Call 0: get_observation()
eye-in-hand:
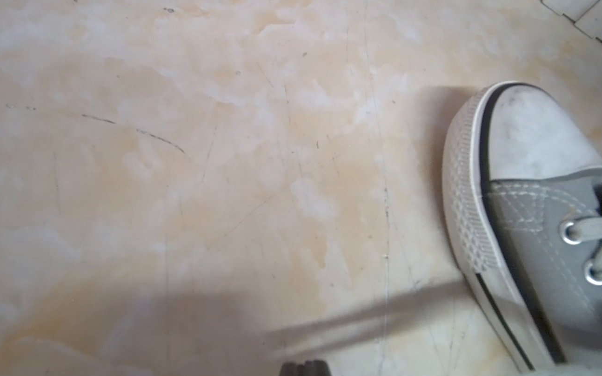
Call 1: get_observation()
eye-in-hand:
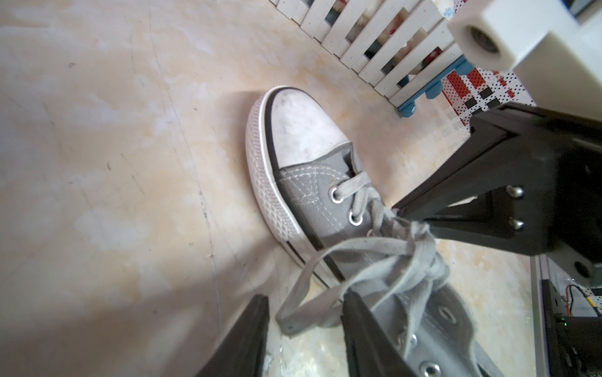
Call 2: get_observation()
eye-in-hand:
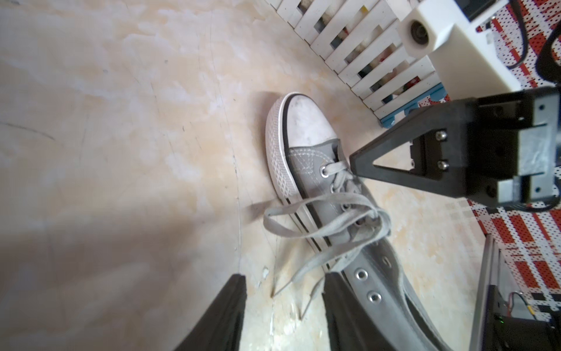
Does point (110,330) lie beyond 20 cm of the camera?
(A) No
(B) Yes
A
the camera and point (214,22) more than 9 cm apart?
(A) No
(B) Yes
B
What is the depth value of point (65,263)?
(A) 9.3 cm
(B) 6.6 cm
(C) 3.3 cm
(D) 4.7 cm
A
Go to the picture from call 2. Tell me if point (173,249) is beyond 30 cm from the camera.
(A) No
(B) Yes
A
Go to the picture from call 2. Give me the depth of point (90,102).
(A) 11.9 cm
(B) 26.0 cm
A
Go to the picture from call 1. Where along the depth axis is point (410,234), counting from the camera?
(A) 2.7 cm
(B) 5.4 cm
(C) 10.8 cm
C
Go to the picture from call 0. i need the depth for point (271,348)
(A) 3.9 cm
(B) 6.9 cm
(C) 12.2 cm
C
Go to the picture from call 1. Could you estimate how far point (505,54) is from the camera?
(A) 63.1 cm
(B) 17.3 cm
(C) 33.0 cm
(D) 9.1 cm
D
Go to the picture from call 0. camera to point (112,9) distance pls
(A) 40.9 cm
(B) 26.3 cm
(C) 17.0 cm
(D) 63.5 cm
C
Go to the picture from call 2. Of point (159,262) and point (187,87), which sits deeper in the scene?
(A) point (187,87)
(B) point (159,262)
A
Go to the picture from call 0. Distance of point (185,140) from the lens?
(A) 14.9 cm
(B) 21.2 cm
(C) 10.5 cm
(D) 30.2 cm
A
